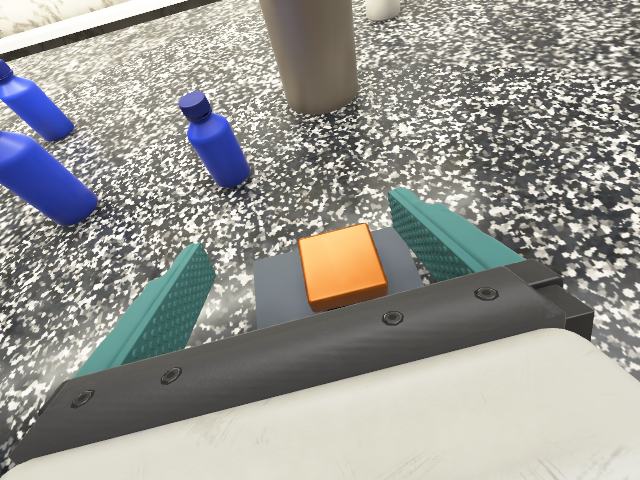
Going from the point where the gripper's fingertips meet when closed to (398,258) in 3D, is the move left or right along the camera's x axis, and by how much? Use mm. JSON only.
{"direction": "right", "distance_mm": 70}

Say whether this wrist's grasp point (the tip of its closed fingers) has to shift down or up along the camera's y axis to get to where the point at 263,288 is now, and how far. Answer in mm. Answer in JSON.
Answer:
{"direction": "down", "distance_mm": 40}

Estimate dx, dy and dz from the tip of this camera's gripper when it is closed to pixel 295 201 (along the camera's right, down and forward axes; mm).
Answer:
(-11, -34, 115)

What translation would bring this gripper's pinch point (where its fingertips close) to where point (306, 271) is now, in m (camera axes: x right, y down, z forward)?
(0.003, 0.024, 0.021)

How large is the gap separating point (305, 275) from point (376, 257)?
4.8 centimetres

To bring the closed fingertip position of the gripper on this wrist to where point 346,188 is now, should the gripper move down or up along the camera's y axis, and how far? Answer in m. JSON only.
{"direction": "up", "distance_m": 0.046}

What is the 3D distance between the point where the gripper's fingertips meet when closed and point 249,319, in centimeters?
9.4

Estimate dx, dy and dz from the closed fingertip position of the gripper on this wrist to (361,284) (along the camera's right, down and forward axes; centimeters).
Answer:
(3.8, 3.1, 0.9)

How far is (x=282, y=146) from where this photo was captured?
0.35 metres

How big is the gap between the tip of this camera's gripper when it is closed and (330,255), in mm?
34

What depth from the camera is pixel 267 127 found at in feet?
1.24

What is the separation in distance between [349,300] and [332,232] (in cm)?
5.0

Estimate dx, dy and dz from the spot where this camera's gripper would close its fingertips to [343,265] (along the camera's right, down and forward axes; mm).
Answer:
(28, 20, 19)

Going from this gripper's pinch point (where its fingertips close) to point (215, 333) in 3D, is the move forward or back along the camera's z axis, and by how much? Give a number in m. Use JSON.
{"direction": "forward", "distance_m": 0.053}

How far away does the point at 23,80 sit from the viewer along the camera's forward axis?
0.40m

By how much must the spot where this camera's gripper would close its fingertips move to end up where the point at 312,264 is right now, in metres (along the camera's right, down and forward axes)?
(0.007, 0.019, 0.023)

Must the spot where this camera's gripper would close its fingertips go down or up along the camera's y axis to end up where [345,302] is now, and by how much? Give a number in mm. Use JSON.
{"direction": "down", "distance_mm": 43}

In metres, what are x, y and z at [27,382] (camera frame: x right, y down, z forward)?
(-0.227, 0.110, 0.243)

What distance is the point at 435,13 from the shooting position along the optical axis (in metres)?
0.46

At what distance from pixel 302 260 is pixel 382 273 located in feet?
0.18
